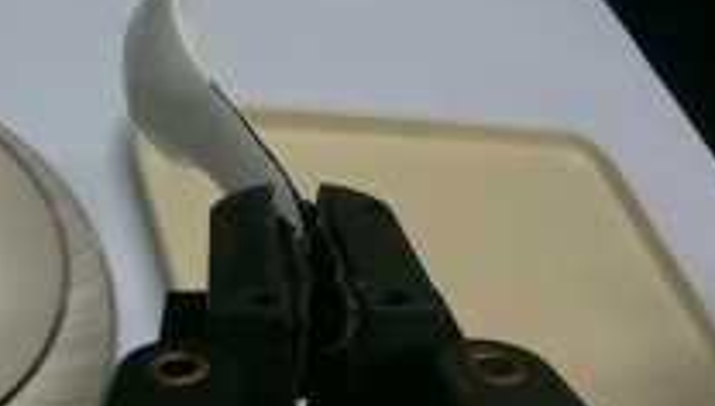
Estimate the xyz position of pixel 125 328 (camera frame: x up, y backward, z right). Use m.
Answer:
(-0.050, -0.283, -0.092)

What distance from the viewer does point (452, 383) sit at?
73 millimetres

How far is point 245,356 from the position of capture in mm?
77

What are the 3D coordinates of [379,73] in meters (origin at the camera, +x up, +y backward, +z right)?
(0.083, -0.493, 0.012)

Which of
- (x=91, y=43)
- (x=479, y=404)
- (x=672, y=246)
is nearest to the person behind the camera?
(x=479, y=404)

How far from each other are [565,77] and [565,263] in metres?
0.214

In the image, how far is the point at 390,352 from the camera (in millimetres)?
81

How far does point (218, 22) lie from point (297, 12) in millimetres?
69

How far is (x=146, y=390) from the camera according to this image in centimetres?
6.6

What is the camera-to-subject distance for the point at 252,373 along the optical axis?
0.077 m

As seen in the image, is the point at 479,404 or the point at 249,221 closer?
the point at 479,404

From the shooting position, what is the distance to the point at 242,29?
0.438m

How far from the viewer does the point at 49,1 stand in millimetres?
360

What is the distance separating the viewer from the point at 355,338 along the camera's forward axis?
0.268ft

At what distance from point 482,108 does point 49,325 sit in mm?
400

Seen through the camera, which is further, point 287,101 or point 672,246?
point 672,246

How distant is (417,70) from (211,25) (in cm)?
15.9
